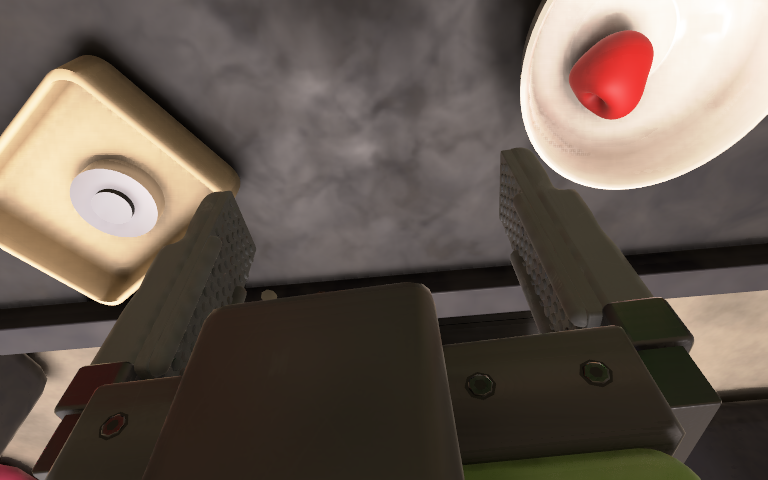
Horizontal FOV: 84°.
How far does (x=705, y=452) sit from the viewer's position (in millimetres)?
1048

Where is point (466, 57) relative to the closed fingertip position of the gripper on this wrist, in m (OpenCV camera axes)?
(0.053, -0.092, 0.089)

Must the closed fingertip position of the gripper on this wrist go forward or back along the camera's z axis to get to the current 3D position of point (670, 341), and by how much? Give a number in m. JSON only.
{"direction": "back", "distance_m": 0.080}

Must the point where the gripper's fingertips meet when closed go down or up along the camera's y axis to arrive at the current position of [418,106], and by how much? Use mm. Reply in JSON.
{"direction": "up", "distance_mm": 69}

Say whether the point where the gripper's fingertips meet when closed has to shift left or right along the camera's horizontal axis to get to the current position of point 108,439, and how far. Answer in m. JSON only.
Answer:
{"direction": "left", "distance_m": 0.039}

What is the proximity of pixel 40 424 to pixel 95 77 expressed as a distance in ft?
4.26

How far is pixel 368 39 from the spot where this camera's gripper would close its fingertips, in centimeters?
12.7

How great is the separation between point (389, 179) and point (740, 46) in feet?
0.68

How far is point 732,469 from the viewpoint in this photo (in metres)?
1.00

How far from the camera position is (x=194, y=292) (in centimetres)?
11.3

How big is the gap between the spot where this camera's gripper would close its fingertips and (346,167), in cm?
13.4

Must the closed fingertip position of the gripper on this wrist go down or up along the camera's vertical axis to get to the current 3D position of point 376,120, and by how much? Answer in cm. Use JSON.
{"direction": "up", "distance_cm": 6.1}

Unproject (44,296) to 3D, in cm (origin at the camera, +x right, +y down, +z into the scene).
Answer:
(-27.3, 4.5, 34.2)

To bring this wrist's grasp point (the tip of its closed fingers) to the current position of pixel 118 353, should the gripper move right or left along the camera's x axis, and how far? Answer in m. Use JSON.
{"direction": "left", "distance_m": 0.055}

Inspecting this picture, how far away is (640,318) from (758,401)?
1.51 metres

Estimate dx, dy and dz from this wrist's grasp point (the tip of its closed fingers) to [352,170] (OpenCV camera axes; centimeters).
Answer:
(-1.6, -3.3, 12.9)

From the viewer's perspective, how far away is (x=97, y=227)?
0.28 metres

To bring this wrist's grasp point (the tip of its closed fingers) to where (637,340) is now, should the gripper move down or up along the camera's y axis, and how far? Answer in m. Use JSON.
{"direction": "down", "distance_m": 0.032}

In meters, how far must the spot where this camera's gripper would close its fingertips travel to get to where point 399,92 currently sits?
0.12

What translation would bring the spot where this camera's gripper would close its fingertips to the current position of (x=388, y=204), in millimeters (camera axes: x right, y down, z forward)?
(9, -12, 147)
